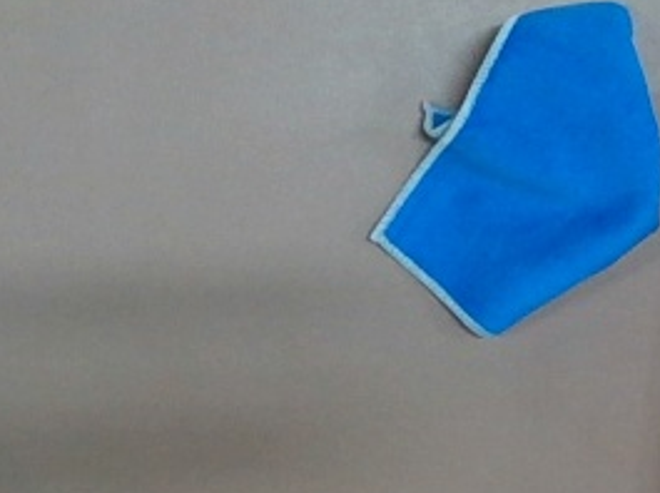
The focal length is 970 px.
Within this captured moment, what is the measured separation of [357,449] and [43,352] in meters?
0.21

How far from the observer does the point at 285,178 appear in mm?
599

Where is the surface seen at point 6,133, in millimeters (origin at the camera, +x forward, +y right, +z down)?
(599, -199, -69)

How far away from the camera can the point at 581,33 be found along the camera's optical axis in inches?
22.37

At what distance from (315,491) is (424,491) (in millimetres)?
71

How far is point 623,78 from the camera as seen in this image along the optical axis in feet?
1.86

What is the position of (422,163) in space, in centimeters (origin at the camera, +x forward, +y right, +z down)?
(59.3, 5.6, -5.0)

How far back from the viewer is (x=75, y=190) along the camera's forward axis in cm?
60.2

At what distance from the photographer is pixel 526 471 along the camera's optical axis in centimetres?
61.3

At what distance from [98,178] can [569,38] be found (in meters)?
0.29

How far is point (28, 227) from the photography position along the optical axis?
1.985ft

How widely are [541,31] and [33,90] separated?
306 mm

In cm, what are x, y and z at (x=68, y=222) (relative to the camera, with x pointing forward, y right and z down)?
(60.4, -16.3, -1.4)

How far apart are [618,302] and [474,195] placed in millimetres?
115

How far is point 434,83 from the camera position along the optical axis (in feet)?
1.94

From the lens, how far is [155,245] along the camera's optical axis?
604 millimetres

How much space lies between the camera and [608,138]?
568 millimetres

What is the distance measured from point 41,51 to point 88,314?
0.16 metres
